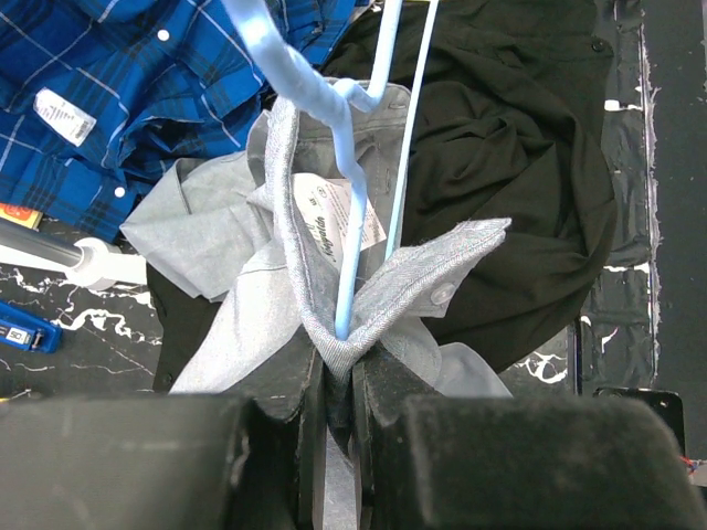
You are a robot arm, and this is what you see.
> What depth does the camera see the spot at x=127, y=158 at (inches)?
17.4 in
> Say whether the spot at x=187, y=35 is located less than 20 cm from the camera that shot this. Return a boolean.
false
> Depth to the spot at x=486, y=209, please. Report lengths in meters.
0.391 m
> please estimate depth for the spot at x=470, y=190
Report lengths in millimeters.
393 mm
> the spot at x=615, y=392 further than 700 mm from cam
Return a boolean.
false
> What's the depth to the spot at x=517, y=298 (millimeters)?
370 mm
